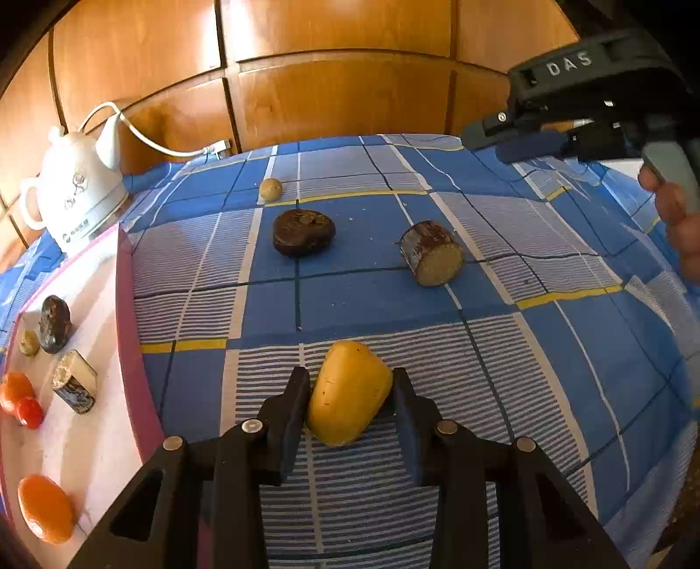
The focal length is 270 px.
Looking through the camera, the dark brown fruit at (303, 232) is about 17.5 cm away.
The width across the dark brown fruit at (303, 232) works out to 4.4 cm.
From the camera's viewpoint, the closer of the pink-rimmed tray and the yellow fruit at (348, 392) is the yellow fruit.
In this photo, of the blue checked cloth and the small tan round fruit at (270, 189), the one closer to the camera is the blue checked cloth.
